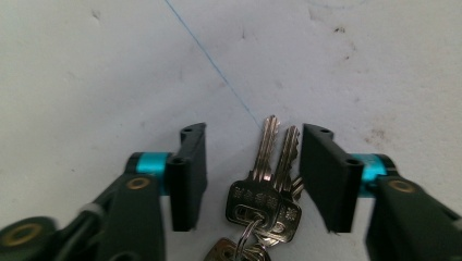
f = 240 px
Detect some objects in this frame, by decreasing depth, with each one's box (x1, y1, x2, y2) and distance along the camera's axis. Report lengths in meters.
- silver metal key: [255, 175, 304, 248]; 0.110 m
- silver metal key: [226, 115, 283, 231]; 0.107 m
- metal key ring: [234, 219, 263, 261]; 0.106 m
- silver metal key: [255, 126, 302, 243]; 0.106 m

